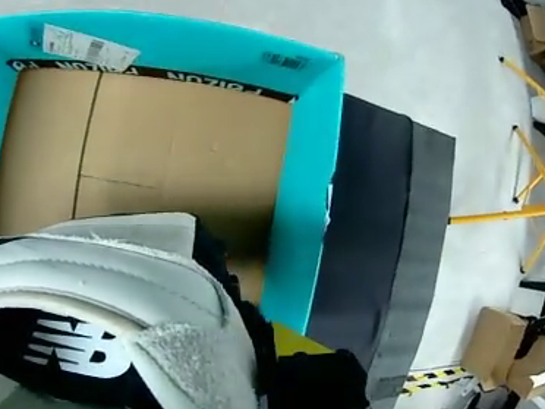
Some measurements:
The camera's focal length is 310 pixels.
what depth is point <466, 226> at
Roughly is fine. 139 cm.
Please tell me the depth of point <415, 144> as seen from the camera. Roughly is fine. 43 cm.
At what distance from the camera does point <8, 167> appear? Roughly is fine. 30 cm.
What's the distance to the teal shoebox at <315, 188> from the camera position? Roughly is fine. 26 cm.
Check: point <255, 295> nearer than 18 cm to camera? No.
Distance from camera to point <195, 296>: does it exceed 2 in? Yes.
